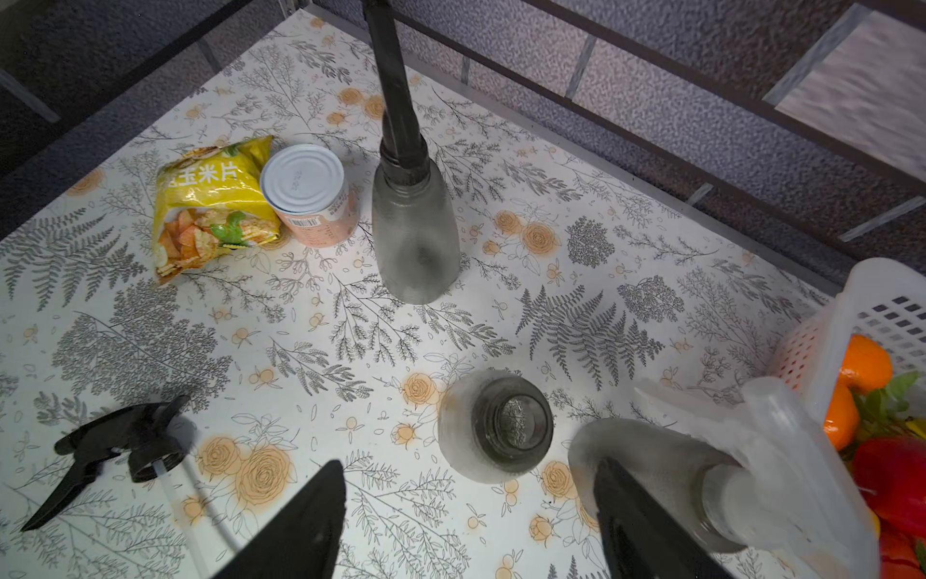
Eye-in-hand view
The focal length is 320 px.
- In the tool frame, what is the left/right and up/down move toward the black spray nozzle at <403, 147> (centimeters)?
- left by 3.9 centimeters, up by 7.4 centimeters
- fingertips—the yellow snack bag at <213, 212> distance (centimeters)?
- 34.1 centimeters
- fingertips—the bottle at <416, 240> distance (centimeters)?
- 18.0 centimeters
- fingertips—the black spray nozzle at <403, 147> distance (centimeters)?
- 16.2 centimeters
